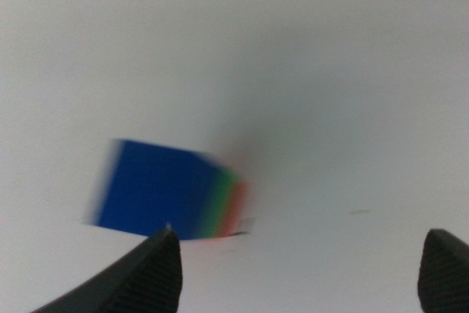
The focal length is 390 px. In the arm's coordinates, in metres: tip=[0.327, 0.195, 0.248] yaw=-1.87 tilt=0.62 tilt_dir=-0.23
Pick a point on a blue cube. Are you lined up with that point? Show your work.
Blue cube: at (156, 188)
Where the gripper would land if lowered straight down: (299, 267)
Error right in the picture ≈ -0.084 m
Error up in the picture ≈ 0.046 m
Picture right, in the arm's axes = (cos(yaw), sin(yaw)) = (cos(-1.87), sin(-1.87)) = (-0.295, -0.956)
Picture up, in the arm's axes = (-sin(yaw), cos(yaw)) = (0.956, -0.295)
Move = error right × picture right + error up × picture up = -0.084 × (-0.295, -0.956) + 0.046 × (0.956, -0.295) = (0.069, 0.067) m
New position = tip + move = (0.327, 0.195) + (0.069, 0.067) = (0.396, 0.262) m
Length of the move = √(0.069² + 0.067²) = 0.096 m
Lined up (within 0.02 m)? 0.096 ≥ 0.02, so no
